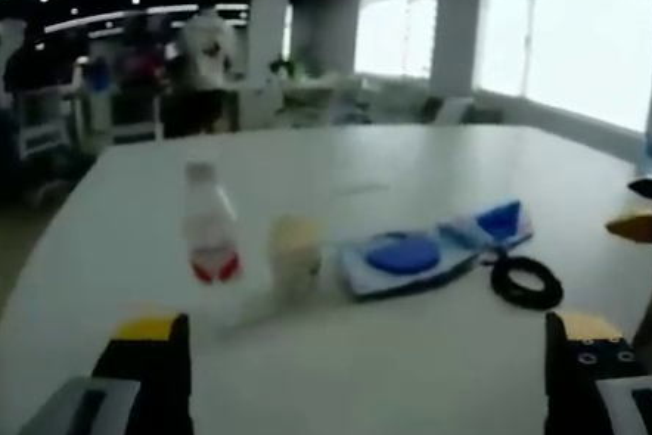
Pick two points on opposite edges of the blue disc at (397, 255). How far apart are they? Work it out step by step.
Physical span ≈ 10.5 cm
Edge pixels: (365, 255), (440, 255)
Span in the image = 440 − 365 = 75 px
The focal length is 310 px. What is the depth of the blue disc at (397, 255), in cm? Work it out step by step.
Depth = focal length × physical span / span in the image = 310 × 10.5 / 75 = 43.4 cm
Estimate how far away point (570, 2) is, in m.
1.819
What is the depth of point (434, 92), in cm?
331.6
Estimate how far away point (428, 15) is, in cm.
324.2
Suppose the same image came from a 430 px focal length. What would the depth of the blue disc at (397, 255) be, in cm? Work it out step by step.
Depth = focal length × physical span / span in the image = 430 × 10.5 / 75 = 60.2 cm
